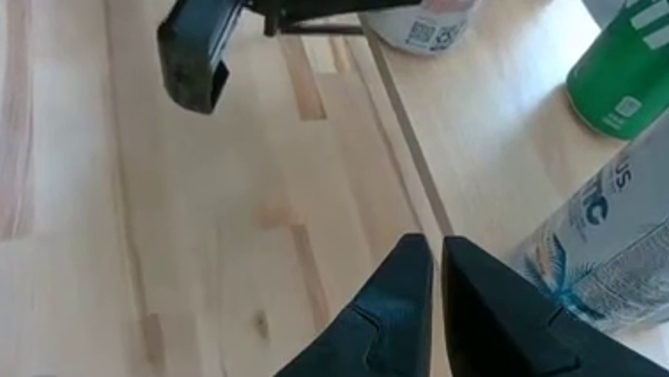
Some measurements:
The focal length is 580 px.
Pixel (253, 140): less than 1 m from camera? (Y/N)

Y.

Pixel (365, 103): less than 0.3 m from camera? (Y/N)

N.

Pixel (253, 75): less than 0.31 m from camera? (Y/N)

N.

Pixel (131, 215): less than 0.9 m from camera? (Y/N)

Y.

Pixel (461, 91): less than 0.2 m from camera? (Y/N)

N.

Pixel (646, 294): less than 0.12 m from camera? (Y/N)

N.

